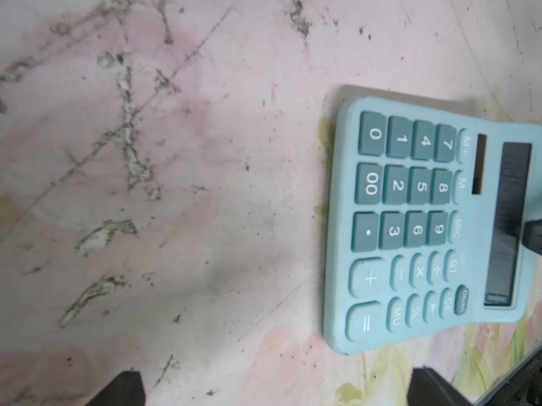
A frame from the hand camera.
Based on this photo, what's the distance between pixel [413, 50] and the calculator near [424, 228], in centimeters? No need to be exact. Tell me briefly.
About 10 centimetres, straight-line.
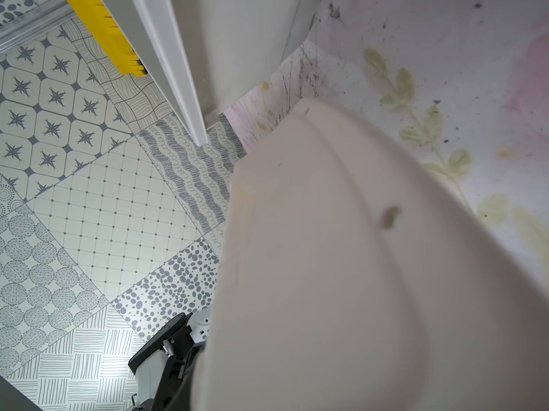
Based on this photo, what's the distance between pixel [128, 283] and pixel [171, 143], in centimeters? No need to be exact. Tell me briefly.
About 43 centimetres, straight-line.
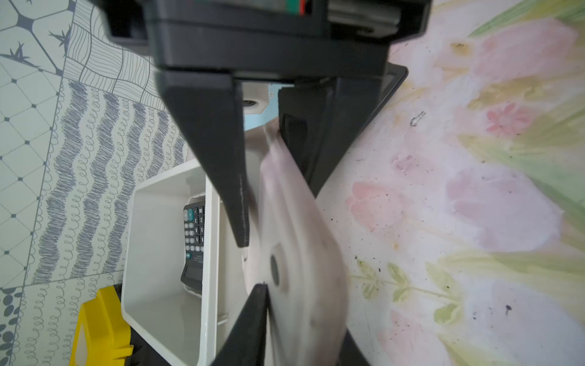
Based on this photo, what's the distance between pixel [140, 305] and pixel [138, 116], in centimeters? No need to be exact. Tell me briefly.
About 42 centimetres, straight-line.
